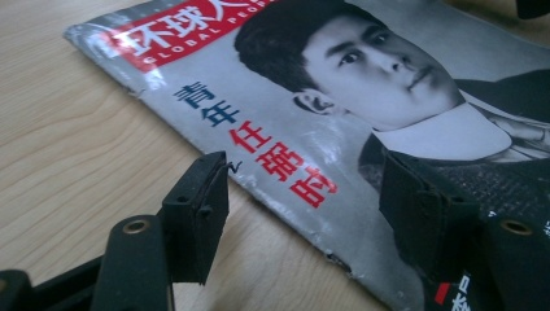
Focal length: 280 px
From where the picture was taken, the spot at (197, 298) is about 10.2cm away.
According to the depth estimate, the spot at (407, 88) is 16.3cm from the camera.
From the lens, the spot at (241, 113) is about 14.4cm away.
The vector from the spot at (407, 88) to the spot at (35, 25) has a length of 24.7cm.
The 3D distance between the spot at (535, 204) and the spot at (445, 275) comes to 9.2cm.
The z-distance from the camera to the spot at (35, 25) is 19.0cm.
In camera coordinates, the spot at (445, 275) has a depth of 7.0cm.
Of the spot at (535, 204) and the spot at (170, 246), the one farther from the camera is the spot at (535, 204).
